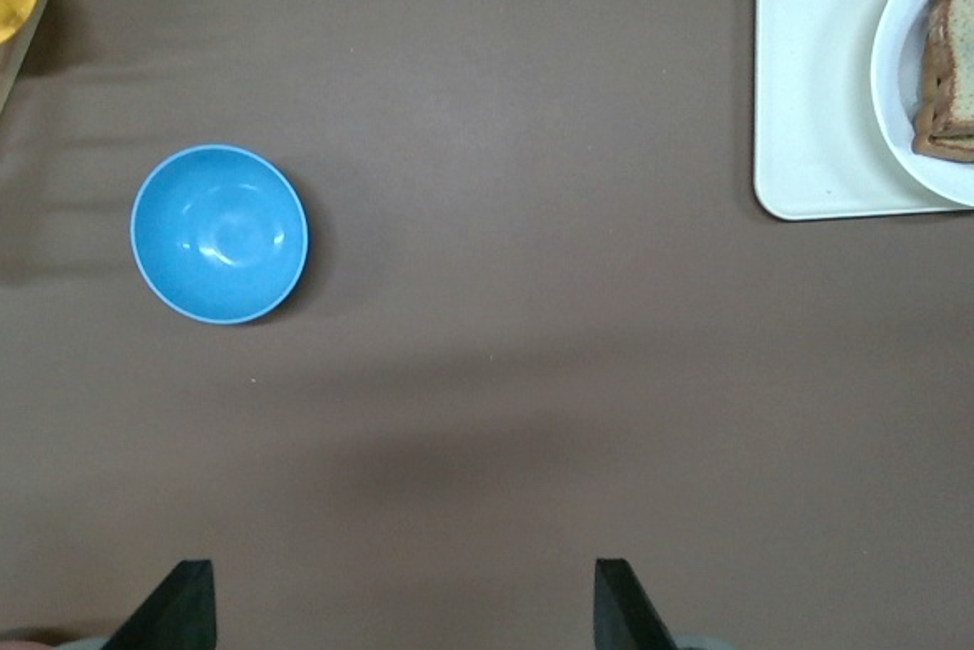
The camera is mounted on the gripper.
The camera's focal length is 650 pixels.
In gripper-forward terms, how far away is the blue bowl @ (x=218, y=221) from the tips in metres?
Approx. 0.365 metres
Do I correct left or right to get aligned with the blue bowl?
Left
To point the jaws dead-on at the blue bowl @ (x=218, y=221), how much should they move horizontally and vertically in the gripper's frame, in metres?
Left by 0.175 metres; up by 0.118 metres
